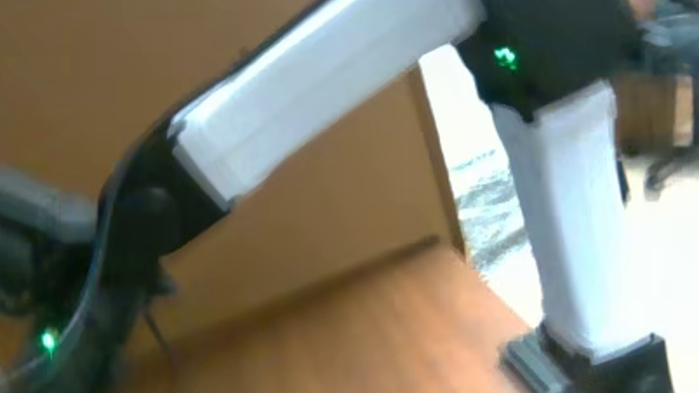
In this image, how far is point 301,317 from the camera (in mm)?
913

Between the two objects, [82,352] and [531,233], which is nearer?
[82,352]

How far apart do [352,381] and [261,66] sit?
52.5 centimetres

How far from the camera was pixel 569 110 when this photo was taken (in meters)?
0.352

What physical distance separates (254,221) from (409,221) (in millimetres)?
272

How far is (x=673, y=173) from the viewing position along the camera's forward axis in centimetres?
279.1

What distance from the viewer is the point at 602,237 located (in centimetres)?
39.5

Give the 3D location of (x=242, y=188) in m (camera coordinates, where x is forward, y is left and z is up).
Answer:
(0.322, 0.062, 0.004)

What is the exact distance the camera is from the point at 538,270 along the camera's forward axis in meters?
0.426

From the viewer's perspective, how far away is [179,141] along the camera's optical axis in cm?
30.4

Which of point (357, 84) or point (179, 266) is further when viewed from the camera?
point (179, 266)

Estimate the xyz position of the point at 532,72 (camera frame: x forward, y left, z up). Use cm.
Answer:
(33.6, -10.2, 7.0)

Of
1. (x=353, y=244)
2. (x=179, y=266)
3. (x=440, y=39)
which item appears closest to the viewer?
(x=440, y=39)

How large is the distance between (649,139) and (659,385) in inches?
111.08

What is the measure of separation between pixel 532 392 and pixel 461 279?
0.262 m

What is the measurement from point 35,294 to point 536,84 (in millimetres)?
314

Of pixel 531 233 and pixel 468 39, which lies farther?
pixel 531 233

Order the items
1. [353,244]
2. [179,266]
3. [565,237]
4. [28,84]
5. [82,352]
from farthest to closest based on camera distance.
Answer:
[353,244] → [179,266] → [28,84] → [565,237] → [82,352]

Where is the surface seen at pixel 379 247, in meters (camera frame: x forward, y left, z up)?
(1.017, -0.051, -0.092)

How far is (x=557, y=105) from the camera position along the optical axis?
0.348m

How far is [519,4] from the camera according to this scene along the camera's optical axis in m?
0.322

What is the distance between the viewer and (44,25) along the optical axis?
0.780m

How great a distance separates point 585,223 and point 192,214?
0.254 metres
